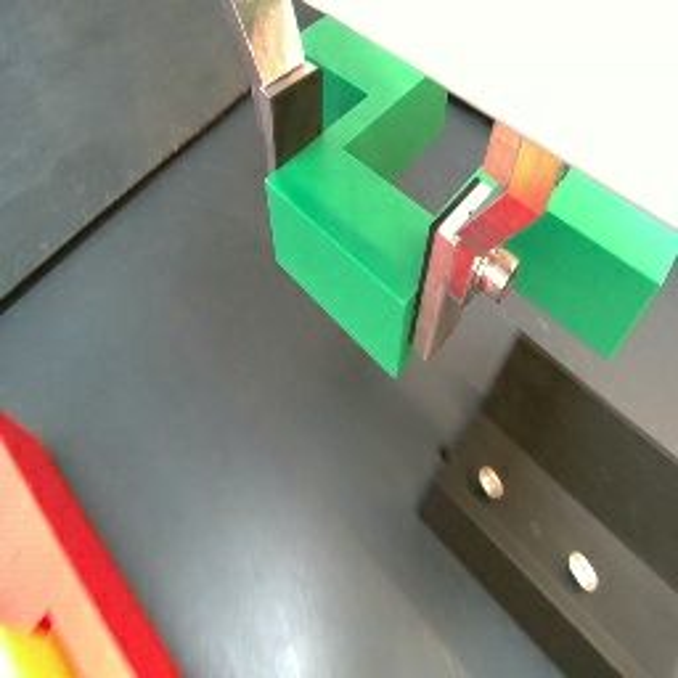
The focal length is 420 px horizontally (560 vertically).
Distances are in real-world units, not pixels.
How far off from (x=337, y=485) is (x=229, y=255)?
14.6 cm

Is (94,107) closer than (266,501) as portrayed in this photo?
No

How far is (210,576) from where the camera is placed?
0.212 metres

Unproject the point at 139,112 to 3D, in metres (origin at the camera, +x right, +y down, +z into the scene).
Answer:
(-0.146, -0.131, 0.313)

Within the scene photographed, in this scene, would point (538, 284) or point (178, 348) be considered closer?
point (538, 284)

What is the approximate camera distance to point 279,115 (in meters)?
0.147

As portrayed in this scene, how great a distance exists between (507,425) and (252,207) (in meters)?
0.209

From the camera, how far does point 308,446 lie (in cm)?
23.8

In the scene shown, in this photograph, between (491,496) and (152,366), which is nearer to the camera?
(491,496)

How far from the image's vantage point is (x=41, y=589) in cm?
16.1

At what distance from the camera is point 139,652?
167mm

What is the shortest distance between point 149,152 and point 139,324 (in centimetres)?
11.2

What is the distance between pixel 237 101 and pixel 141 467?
249 mm

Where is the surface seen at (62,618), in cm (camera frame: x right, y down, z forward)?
(-10.3, 7.9, 15.7)

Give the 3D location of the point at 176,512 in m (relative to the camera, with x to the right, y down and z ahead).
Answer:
(-0.084, 0.070, 0.225)

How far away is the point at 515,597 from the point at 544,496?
0.163 feet

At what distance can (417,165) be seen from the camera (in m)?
0.325

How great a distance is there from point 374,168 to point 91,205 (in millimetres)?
228

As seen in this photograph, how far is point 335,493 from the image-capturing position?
227mm

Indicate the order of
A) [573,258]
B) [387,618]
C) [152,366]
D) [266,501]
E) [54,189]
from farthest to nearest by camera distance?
[54,189] > [152,366] > [266,501] > [387,618] > [573,258]

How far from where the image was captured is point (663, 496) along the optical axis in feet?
0.634

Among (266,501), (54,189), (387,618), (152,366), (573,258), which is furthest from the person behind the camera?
(54,189)

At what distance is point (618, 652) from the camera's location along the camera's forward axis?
151mm
